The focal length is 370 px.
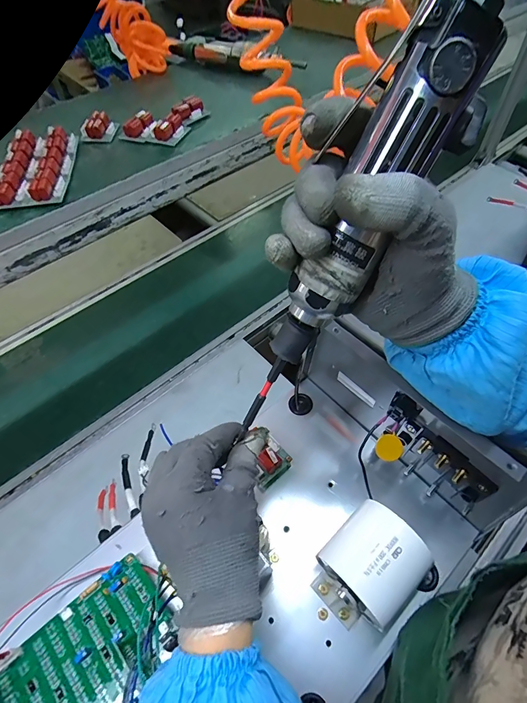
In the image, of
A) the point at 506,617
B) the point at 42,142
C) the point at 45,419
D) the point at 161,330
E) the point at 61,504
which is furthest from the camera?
the point at 161,330

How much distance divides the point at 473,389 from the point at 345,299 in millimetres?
111

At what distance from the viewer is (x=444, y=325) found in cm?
22.1

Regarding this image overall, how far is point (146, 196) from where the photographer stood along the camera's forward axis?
0.529 meters

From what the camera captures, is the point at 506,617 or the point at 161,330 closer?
the point at 506,617

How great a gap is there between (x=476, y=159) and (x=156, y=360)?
1197mm

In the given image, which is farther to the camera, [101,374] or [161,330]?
[161,330]

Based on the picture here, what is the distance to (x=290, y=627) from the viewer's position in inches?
13.08

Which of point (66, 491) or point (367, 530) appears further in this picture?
point (66, 491)

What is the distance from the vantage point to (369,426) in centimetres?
43.5

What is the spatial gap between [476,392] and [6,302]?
1.046 m

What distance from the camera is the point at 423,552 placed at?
0.294 m

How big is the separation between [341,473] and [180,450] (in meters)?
0.241

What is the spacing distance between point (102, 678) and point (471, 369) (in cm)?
38.3

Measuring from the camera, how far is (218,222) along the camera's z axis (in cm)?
110.0

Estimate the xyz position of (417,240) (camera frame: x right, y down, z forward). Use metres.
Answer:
(0.074, -0.052, 0.173)

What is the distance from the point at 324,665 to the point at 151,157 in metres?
0.633

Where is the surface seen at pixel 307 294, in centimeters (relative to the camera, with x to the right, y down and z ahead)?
(2.5, -3.1, 20.3)

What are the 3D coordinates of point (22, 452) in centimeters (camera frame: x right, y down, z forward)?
(-44.5, 18.9, 69.6)

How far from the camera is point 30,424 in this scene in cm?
71.2

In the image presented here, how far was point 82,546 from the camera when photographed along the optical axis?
0.630 meters

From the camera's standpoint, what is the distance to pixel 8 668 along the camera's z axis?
0.311 metres

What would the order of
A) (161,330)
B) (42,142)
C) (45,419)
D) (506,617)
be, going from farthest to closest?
(161,330), (45,419), (42,142), (506,617)
